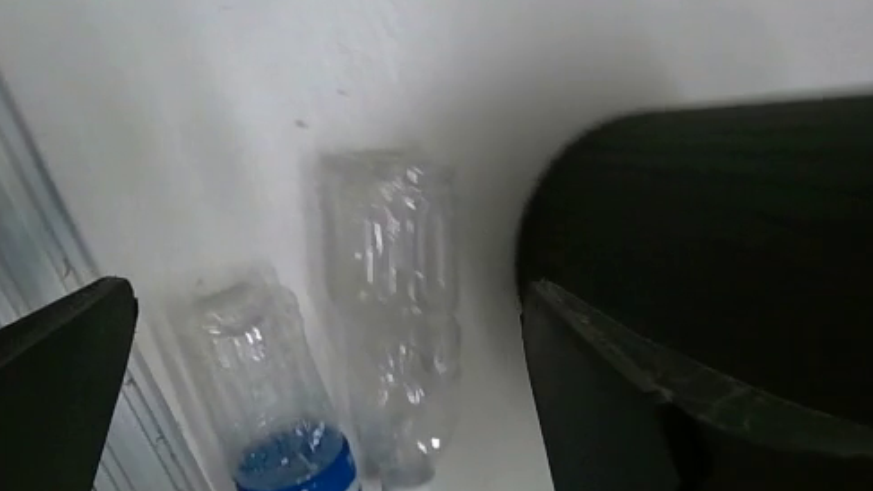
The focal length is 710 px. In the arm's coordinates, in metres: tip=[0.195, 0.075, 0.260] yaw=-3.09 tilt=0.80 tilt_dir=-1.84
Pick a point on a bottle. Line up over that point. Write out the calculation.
Bottle: pixel (289, 459)
Spot straight below the gripper: (202, 189)
Gap right in the picture: about 0.038 m
Gap up in the picture: about -0.145 m
Picture right, in the arm's axes = (cos(yaw), sin(yaw)) = (cos(-3.09), sin(-3.09)) = (-0.999, -0.052)
Picture up, in the arm's axes = (-sin(yaw), cos(yaw)) = (0.052, -0.999)
Move = gap right * picture right + gap up * picture up = 0.038 * (-0.999, -0.052) + (-0.145) * (0.052, -0.999) = (-0.046, 0.143) m
New position = tip + move = (0.195, 0.075) + (-0.046, 0.143) = (0.149, 0.218) m
Distance to move = sqrt((-0.046)^2 + 0.143^2) = 0.150 m
Lined up before moving (within 0.02 m)? 0.150 >= 0.02, so no
